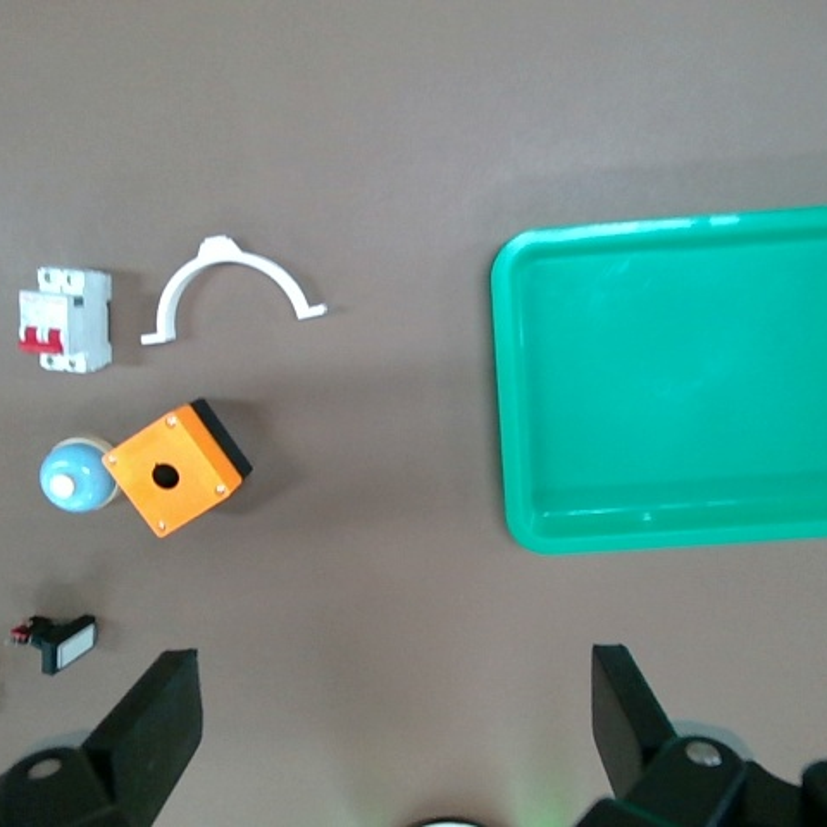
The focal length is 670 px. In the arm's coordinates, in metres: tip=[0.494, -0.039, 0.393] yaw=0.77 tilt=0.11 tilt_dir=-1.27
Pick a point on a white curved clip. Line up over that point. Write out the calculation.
White curved clip: at (219, 248)
Going straight down, the gripper lands at: (445, 385)
Offset right in the image ≈ -0.176 m
Offset up in the image ≈ 0.113 m
Image right, in the arm's axes = (cos(yaw), sin(yaw)) = (cos(0.77), sin(0.77)) = (0.718, 0.696)
Image up, in the arm's axes = (-sin(yaw), cos(yaw)) = (-0.696, 0.718)
Move = offset right · image right + offset up · image up = -0.176 · (0.718, 0.696) + 0.113 · (-0.696, 0.718) = (-0.205, -0.041) m
New position = tip + move = (0.494, -0.039) + (-0.205, -0.041) = (0.289, -0.080) m
Length of the move = √((-0.205)² + (-0.041)²) = 0.209 m
Already lined up (within 0.02 m)? 0.209 ≥ 0.02, so no
